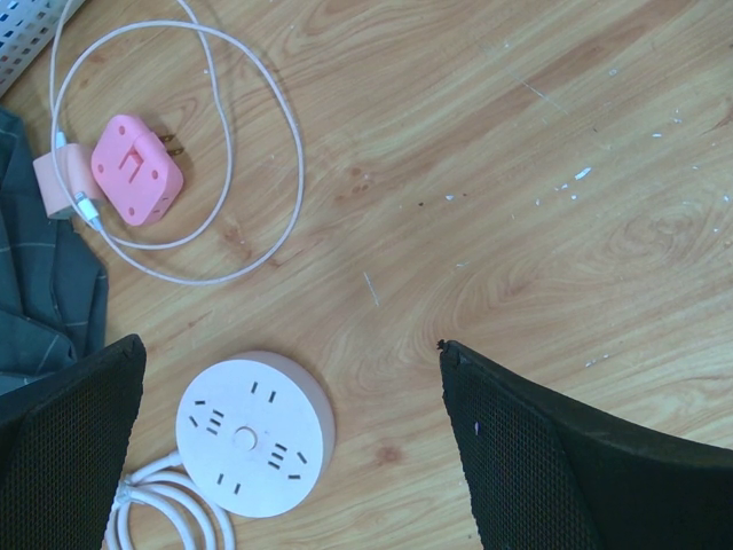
Someone behind the camera is looking at the pink cube charger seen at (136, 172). Which way should they turn their head to see the white plug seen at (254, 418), left or right?
right
In the camera's view, which way would the white plug need to slide to line up with the pink cube charger: left or right?
left
